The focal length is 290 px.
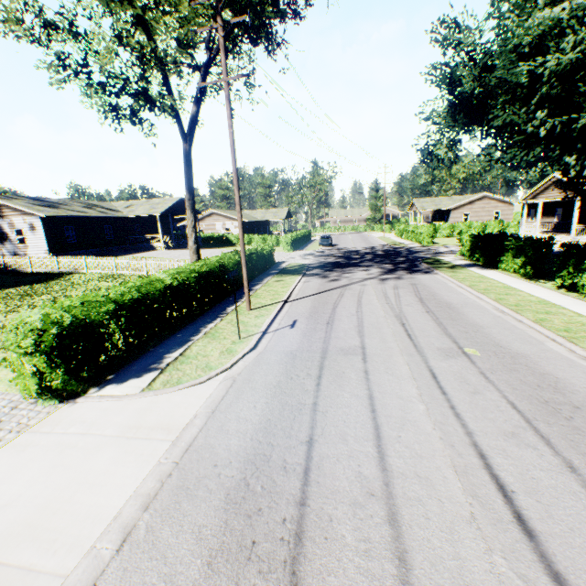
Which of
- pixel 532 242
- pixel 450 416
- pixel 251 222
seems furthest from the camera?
pixel 251 222

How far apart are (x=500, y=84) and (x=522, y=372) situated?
12174mm

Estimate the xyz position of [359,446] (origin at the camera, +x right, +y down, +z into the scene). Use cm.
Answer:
(113, 260, 497)

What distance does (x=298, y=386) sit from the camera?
6875mm

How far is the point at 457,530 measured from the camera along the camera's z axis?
3566 mm

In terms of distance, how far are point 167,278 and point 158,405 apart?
5.84m

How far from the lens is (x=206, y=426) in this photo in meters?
5.69

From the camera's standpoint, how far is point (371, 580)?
312 cm

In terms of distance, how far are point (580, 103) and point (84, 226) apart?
1474 inches

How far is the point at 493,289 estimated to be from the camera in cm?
1384

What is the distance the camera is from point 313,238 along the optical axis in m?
64.1

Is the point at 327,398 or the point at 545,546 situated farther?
the point at 327,398

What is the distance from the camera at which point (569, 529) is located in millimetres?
3494

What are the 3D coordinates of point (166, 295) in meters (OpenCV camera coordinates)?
(-4.57, 0.08, 10.55)

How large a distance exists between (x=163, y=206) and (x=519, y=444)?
39581 millimetres

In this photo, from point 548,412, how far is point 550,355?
2952 millimetres

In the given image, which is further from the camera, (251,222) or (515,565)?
(251,222)

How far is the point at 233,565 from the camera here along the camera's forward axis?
3334mm

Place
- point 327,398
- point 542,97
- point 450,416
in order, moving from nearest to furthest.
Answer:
1. point 450,416
2. point 327,398
3. point 542,97

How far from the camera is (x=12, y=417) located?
6.31m

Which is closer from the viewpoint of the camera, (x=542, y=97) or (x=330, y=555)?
(x=330, y=555)

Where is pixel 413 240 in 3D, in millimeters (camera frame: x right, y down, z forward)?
(16566, -7244, 40312)

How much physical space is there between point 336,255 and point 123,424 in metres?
28.1
